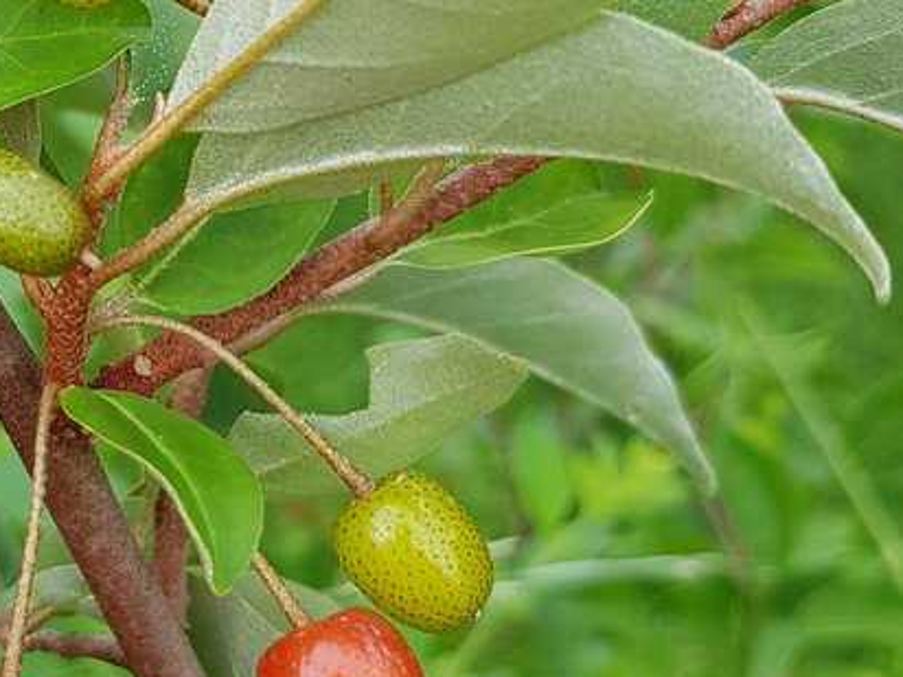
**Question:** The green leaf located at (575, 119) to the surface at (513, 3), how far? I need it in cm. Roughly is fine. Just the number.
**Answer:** 1

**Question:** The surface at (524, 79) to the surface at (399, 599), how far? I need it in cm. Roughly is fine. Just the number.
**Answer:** 5

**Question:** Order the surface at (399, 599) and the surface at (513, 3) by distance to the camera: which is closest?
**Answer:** surface at (513, 3)

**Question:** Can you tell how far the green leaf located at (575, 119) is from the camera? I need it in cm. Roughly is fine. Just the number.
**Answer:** 22

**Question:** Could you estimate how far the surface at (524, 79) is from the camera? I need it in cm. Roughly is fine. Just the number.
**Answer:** 22

